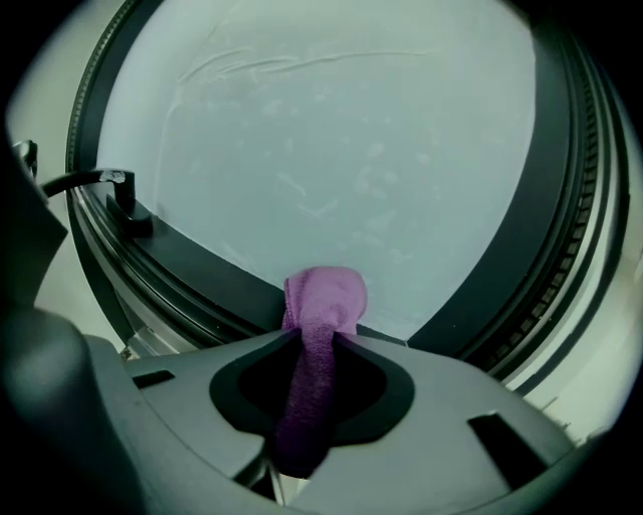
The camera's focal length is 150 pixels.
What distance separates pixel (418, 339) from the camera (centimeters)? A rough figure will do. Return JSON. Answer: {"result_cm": 16}
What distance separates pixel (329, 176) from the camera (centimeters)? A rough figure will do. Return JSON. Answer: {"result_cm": 11}
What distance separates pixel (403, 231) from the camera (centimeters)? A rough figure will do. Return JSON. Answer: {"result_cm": 12}
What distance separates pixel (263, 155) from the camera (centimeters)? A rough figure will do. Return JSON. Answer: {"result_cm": 11}
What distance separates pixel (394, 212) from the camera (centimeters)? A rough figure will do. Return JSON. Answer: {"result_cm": 12}
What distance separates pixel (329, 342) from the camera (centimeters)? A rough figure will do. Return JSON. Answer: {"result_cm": 10}
